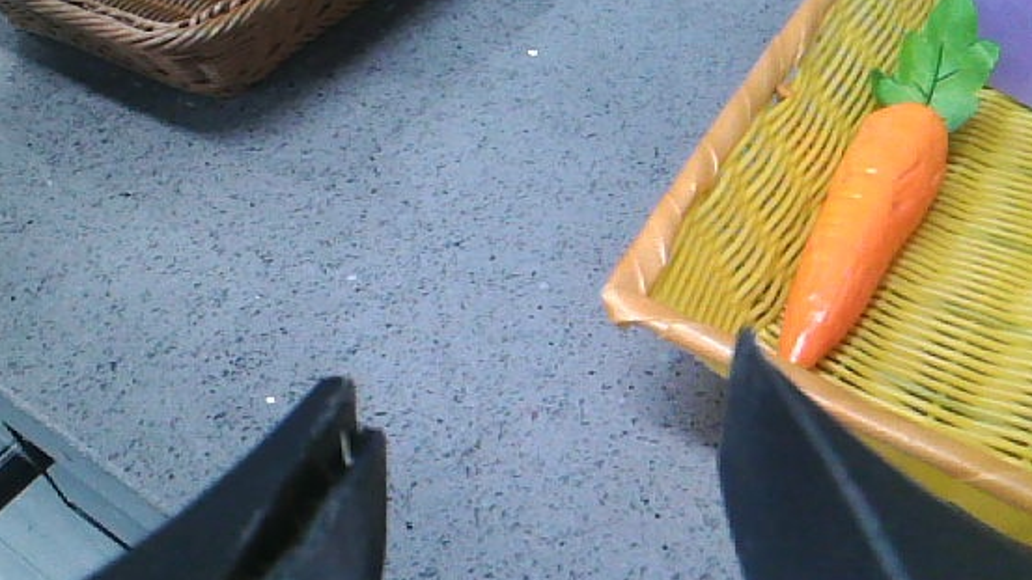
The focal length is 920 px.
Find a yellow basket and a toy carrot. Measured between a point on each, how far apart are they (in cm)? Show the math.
Yellow basket: at (984, 370), depth ≈ 32.8 cm
Toy carrot: at (883, 187), depth ≈ 35.3 cm
Difference across the image ≈ 7.0 cm
Depth difference = 35.3 - 32.8 = 2.5 cm
Total distance = sqrt(difference across the image^2 + depth difference^2) = sqrt(7.0^2 + 2.5^2) = 7.4 cm
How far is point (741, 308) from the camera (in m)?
0.33
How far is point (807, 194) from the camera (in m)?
0.37
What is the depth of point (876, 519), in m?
0.08
